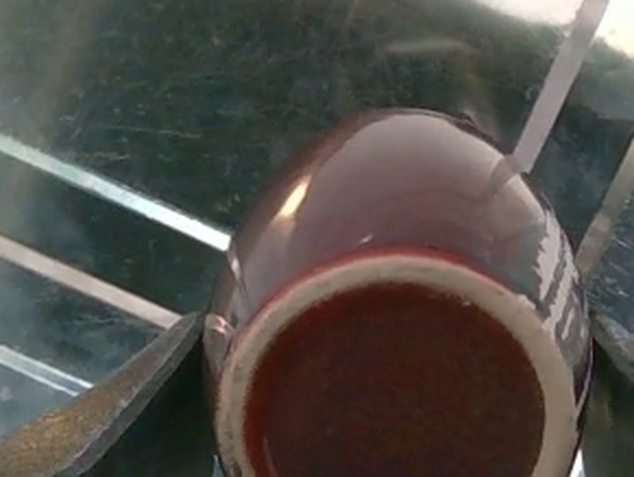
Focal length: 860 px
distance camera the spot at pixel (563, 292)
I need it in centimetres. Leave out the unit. 11.3
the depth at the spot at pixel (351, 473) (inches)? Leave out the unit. 4.2
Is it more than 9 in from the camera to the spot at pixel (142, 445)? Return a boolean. False
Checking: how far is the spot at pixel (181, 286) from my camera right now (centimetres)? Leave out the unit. 18.8
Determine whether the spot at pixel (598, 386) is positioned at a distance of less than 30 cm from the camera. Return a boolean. True
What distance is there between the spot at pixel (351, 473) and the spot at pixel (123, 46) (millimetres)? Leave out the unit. 112
